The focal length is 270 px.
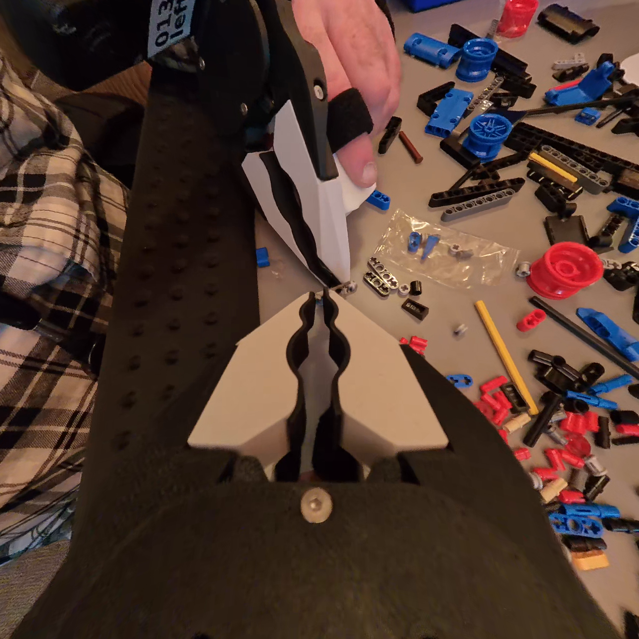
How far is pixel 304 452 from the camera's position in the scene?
0.154 metres

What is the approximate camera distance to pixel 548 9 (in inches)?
11.05

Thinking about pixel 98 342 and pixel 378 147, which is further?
pixel 378 147

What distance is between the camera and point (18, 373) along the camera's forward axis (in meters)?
0.150

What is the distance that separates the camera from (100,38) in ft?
0.353

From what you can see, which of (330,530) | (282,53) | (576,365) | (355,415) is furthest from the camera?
(576,365)

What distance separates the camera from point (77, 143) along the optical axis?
200mm

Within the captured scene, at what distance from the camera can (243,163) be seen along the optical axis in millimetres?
179

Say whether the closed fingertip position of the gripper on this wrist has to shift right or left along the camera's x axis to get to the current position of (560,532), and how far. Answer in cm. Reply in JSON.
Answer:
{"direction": "right", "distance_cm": 11.5}

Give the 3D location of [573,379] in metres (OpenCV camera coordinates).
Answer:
(0.142, 0.034, 0.150)

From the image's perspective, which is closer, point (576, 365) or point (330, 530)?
point (330, 530)

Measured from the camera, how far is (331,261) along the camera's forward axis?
0.554 ft

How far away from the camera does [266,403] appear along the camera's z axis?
73 millimetres

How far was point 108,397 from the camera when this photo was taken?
0.512ft

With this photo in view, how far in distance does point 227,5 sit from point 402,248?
15.8 cm

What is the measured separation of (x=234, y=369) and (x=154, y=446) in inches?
1.12

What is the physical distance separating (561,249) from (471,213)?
63mm

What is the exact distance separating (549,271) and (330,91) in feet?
0.531

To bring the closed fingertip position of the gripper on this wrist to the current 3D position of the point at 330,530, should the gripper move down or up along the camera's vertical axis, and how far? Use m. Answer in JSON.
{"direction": "down", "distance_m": 0.051}

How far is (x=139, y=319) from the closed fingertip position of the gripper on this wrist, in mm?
120

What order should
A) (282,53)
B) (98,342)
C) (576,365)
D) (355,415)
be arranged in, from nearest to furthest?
(355,415)
(282,53)
(576,365)
(98,342)

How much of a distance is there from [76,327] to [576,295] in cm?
32.4

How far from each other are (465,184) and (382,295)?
0.123 metres

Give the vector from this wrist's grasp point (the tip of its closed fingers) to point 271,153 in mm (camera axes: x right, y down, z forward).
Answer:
(-30, -88, 13)

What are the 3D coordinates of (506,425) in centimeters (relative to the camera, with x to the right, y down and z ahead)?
(10.2, 5.8, 14.6)

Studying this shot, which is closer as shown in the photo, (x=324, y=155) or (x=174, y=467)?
(x=174, y=467)

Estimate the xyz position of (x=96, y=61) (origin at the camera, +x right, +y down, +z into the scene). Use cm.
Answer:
(-9.5, -11.0, 11.4)
